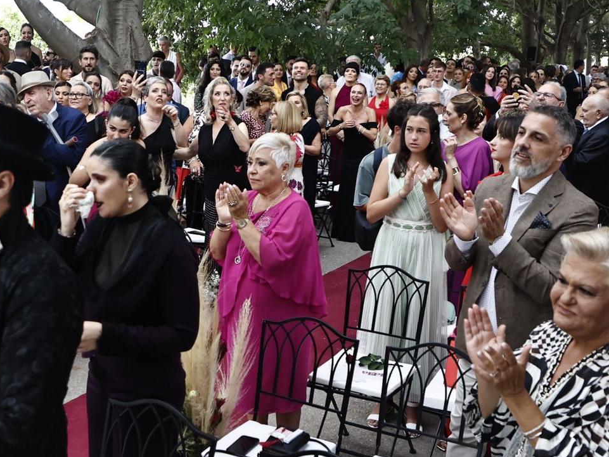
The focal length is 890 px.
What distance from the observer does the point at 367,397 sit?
5244 mm

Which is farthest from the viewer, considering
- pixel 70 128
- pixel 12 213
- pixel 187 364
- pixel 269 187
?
pixel 70 128

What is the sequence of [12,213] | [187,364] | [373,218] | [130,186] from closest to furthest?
[12,213], [130,186], [187,364], [373,218]

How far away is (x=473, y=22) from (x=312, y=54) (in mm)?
3735

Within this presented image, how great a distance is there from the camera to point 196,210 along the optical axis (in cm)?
1079

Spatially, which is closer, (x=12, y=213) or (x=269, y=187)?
(x=12, y=213)

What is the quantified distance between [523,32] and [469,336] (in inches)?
1101

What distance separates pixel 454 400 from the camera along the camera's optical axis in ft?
16.0

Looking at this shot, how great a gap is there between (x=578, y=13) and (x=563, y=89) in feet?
60.1

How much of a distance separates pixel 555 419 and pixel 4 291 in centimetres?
172

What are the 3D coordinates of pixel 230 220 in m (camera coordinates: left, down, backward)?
(0.42, -0.04, -5.01)

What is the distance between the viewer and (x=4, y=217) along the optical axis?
242 centimetres

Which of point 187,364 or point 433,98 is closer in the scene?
point 187,364

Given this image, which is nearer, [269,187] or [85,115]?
[269,187]

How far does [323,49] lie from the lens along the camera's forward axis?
16.0 meters

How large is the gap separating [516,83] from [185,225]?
5893 mm

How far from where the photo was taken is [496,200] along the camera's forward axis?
4.16 m

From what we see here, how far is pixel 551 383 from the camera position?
308cm

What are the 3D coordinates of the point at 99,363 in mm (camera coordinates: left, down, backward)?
(865, 568, -3713)

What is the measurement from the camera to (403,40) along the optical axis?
18107 mm

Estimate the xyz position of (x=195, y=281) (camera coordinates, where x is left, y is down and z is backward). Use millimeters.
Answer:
(447, 217, -3620)

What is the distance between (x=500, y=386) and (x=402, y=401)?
87.4 inches

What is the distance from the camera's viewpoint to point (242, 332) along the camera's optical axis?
4735 mm
